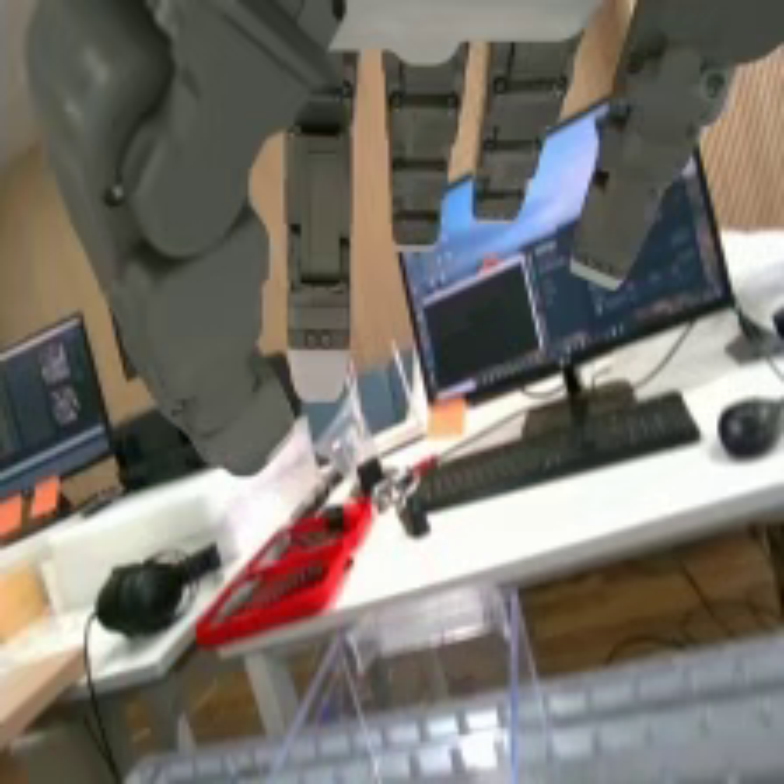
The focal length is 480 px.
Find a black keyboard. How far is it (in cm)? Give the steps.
Position in the image: (659, 421)
Edge pixels: (420, 489), (687, 417)
Apparent span = sqrt((687 - 420)^2 + (489 - 417)^2) = 277 px
True span: about 41.7 cm
Distance from the camera = focal length * true span / apparent span = 480 * 41.7 / 277 = 72.3 cm
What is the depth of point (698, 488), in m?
0.528
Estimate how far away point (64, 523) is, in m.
1.253
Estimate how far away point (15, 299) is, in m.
3.367
